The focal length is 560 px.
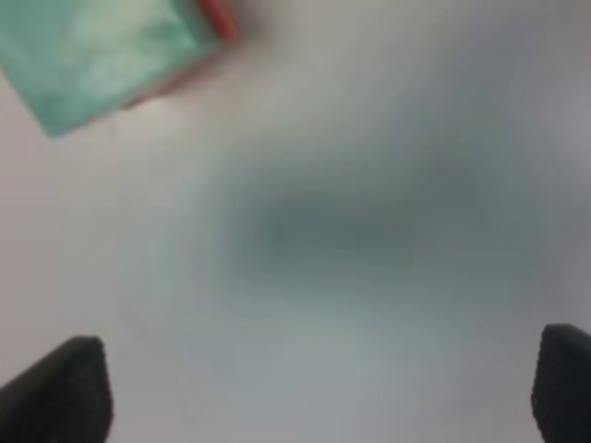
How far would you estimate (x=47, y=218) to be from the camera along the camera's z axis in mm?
208

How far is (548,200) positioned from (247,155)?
116 mm

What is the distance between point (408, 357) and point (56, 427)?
162 millimetres

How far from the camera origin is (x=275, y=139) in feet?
0.668

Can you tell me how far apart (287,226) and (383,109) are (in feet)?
0.183

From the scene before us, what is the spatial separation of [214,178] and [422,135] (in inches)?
3.06

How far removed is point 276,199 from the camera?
0.690ft

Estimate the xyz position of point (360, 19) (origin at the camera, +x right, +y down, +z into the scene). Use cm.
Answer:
(2.1, -6.9, 19.3)

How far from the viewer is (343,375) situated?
23.4 centimetres

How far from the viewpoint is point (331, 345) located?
22.9 centimetres

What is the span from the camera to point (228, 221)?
21.2 cm

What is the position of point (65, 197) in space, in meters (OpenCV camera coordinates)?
(-0.084, -0.009, 0.206)

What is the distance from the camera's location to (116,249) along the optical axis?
0.697 feet

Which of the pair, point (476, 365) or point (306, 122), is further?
point (476, 365)

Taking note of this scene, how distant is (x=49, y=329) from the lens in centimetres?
22.0

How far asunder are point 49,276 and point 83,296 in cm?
1.4

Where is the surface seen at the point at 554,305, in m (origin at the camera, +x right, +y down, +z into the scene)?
(0.104, 0.034, 0.230)

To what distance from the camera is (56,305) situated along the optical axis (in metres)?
0.217

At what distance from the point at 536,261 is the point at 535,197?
0.086ft
